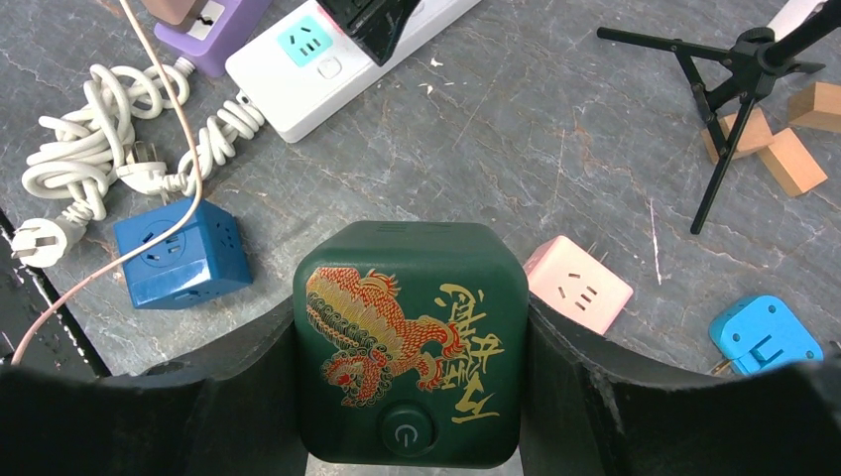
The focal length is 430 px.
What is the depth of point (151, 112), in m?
0.343
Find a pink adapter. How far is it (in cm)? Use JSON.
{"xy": [576, 286], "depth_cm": 27.2}
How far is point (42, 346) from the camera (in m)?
0.320
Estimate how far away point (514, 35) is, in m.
0.368
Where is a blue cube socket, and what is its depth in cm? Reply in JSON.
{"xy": [184, 254], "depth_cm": 27.3}
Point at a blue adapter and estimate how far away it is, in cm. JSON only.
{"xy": [764, 333], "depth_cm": 31.1}
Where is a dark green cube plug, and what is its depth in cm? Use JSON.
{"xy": [409, 347], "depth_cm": 10.1}
